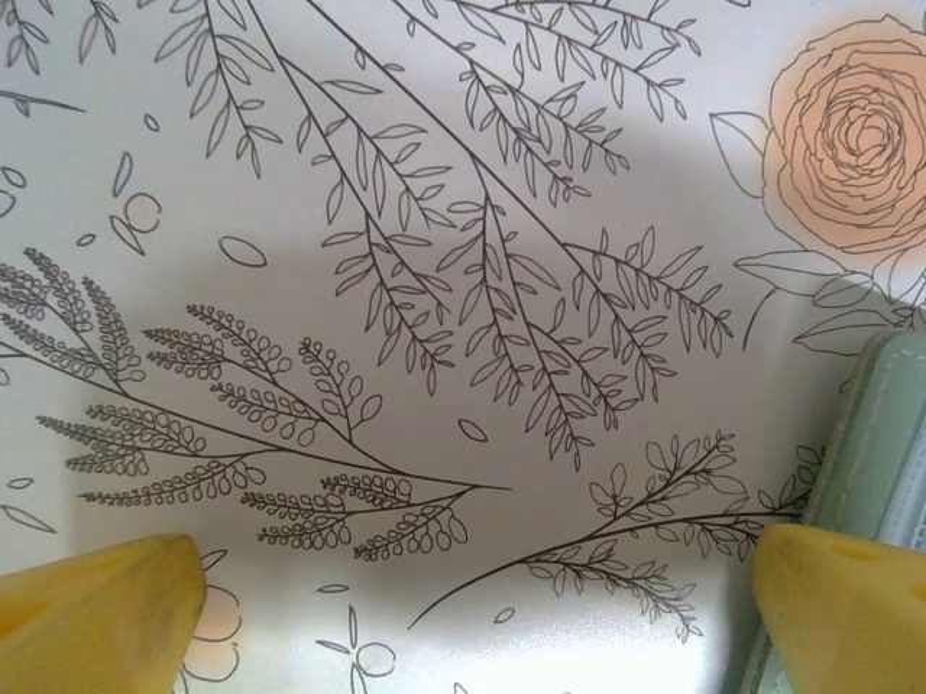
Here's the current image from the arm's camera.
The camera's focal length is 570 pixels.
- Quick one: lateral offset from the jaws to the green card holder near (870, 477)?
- Something like 6.3 centimeters right.
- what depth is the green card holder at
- Looks like 9.0 centimeters.
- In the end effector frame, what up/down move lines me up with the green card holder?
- Roughly 1.4 centimeters up.
